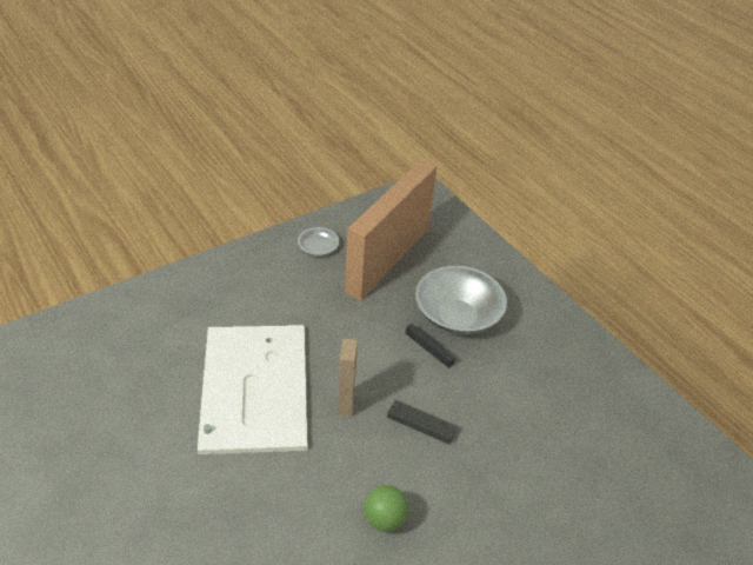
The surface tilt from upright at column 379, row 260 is 0 degrees.
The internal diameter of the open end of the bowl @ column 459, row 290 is 0.101 m.
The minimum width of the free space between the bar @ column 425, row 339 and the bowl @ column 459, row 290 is 0.014 m.
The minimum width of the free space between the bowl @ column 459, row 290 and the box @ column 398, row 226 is 0.054 m.
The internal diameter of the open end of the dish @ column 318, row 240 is 0.048 m.
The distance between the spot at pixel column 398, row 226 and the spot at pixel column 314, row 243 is 0.127 m.
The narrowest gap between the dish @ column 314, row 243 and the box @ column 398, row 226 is 0.049 m.
